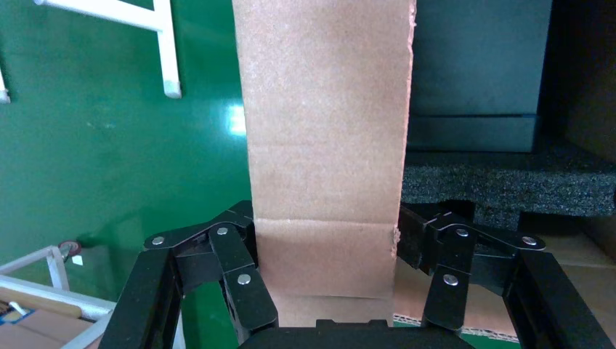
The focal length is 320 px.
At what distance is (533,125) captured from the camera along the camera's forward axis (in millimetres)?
342

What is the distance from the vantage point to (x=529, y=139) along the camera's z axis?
34.6cm

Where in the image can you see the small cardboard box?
[327, 138]
